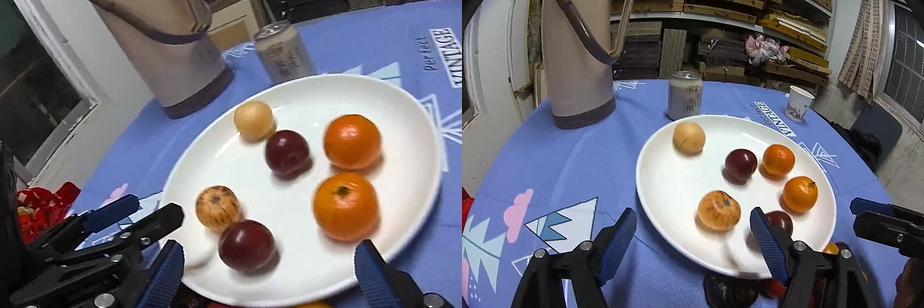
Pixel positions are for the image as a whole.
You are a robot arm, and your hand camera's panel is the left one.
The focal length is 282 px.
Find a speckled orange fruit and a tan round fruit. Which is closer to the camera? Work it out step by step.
Speckled orange fruit: pixel (219, 206), depth ≈ 22.6 cm
Tan round fruit: pixel (253, 120), depth ≈ 30.0 cm
Depths: 22.6 < 30.0
Closer to the camera: speckled orange fruit
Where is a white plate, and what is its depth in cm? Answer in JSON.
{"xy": [410, 128], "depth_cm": 21.3}
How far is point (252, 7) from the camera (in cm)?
118.0
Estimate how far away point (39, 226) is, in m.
0.605
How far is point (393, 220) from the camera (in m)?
0.177
